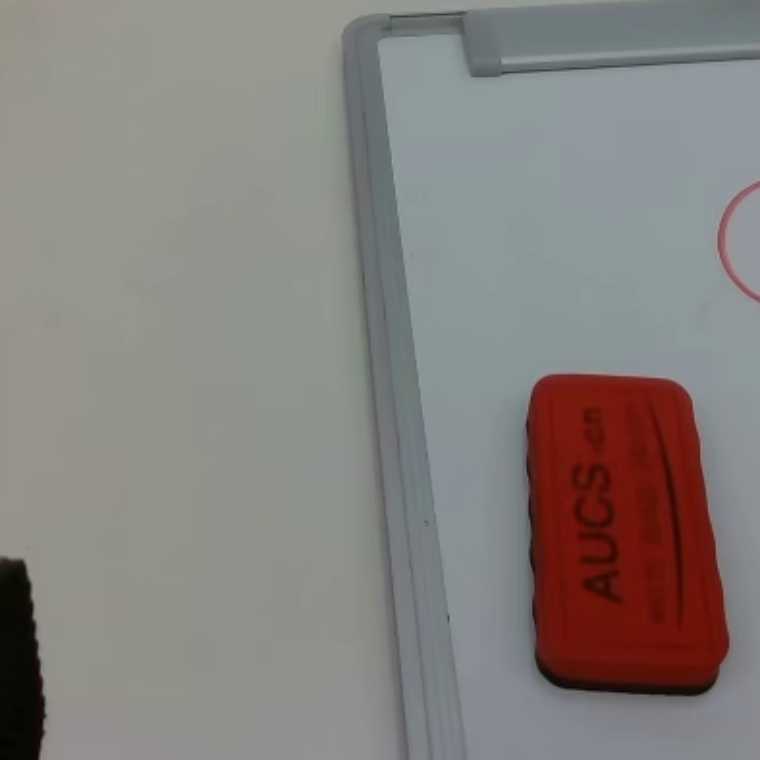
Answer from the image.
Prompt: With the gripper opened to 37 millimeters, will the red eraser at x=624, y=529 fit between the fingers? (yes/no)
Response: no

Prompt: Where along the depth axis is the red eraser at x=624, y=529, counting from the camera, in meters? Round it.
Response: Estimated at 0.37 meters.

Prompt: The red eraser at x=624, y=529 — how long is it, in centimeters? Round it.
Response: Around 11 centimeters long.

